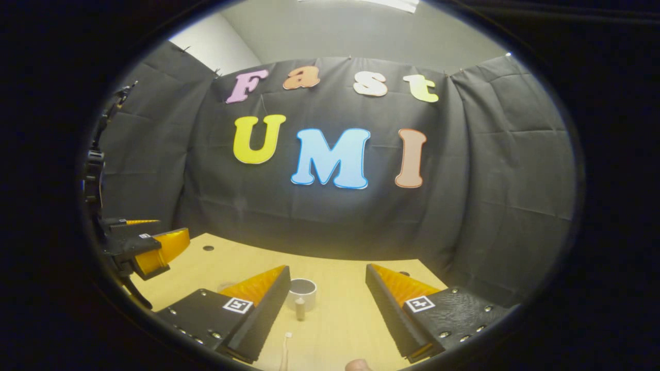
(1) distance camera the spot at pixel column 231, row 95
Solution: Approx. 79.5 centimeters.
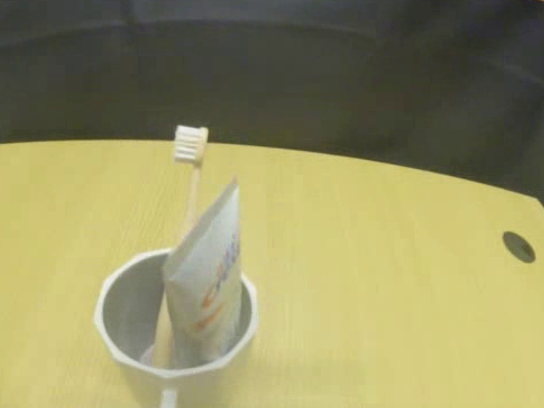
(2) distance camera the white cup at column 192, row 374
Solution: Approx. 13.7 centimeters.
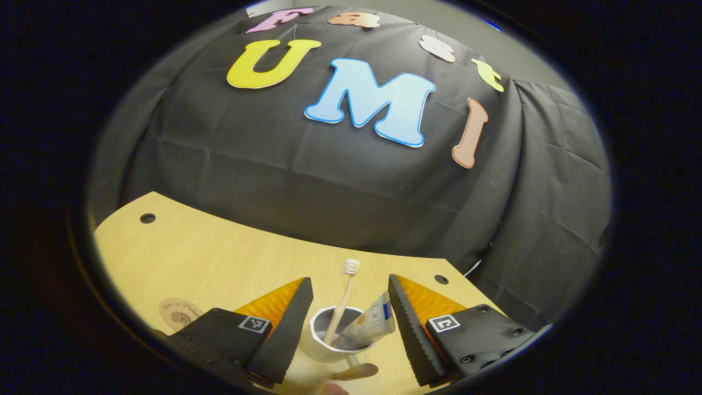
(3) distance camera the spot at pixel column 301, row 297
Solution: Approx. 10.5 centimeters.
